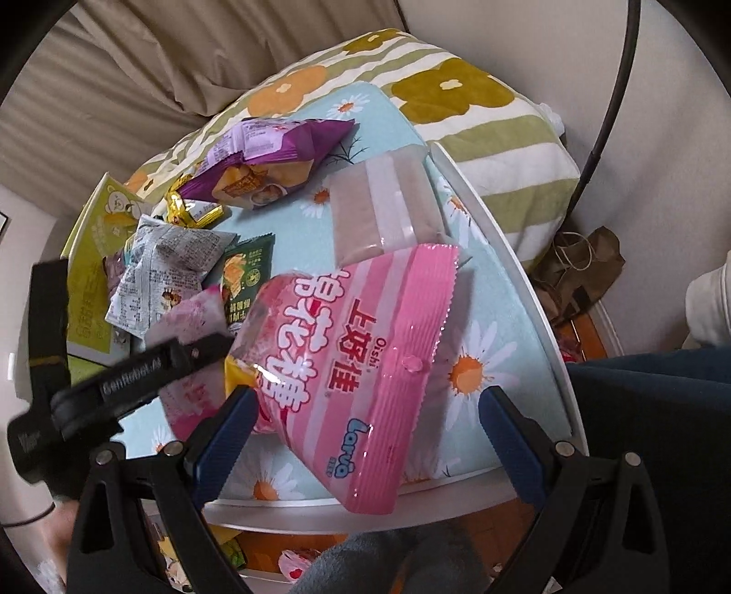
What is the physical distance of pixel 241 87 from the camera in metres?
0.87

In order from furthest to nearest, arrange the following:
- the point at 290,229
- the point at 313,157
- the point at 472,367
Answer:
the point at 290,229, the point at 313,157, the point at 472,367

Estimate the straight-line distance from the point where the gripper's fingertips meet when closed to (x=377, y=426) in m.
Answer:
0.03

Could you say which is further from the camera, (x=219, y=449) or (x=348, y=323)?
(x=348, y=323)

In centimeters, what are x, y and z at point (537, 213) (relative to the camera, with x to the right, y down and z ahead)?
(30.8, -17.4, 41.1)

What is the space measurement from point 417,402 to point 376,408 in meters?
0.02

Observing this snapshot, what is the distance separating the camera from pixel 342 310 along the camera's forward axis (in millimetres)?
116

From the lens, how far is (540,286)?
0.58 meters

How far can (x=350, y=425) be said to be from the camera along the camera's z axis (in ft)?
0.33

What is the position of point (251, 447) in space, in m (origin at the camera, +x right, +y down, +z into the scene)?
(-0.080, 0.096, 0.169)

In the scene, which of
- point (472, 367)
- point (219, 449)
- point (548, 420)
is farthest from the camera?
point (472, 367)

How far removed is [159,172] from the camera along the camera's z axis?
2.804 feet

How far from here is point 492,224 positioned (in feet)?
0.39

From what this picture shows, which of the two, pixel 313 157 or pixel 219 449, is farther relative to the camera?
pixel 313 157

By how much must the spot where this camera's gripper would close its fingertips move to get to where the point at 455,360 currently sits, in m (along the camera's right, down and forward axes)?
(0.045, -0.011, 0.007)

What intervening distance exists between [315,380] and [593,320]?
967 millimetres

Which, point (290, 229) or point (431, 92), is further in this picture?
point (431, 92)

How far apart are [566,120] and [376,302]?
2.406 ft

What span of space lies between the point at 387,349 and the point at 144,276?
0.704 feet

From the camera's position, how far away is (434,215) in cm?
15.1

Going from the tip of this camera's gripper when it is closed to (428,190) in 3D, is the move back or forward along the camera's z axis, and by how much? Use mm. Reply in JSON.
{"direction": "forward", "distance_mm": 28}

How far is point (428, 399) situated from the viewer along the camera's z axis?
5.40 inches

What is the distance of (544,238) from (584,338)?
1.621 feet

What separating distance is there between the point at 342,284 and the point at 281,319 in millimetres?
31

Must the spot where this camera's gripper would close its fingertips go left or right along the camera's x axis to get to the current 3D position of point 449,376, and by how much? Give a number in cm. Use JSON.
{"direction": "right", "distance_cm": 4.2}

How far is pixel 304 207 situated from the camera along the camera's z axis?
22.1 cm

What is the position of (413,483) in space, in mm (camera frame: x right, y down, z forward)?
(26, 91, 127)
